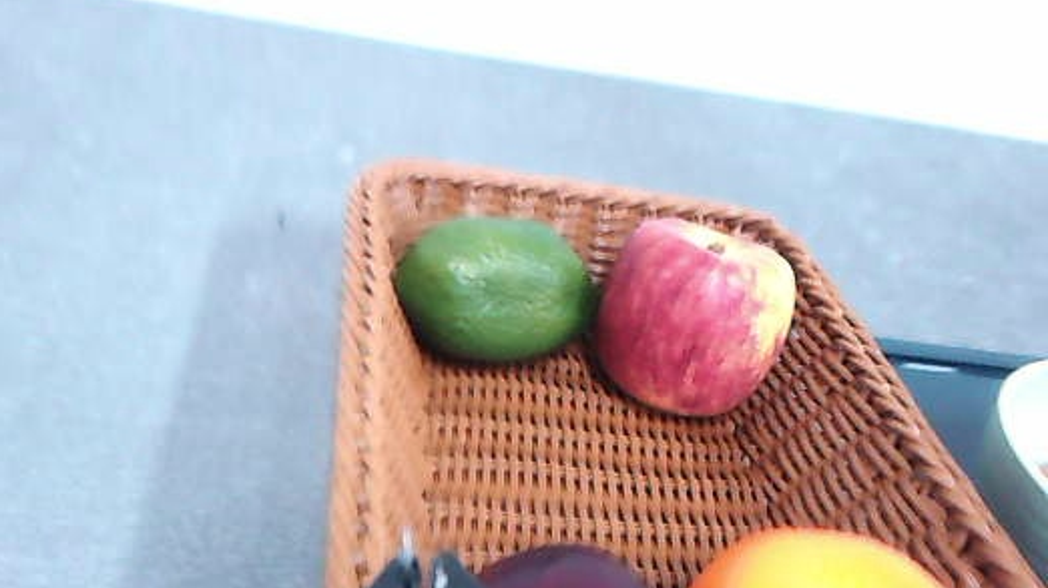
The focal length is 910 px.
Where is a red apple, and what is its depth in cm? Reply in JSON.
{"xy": [697, 300], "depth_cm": 32.8}
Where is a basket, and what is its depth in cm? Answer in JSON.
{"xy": [496, 460], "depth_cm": 33.2}
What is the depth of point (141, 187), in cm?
45.9
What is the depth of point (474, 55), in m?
0.687
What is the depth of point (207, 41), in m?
0.621
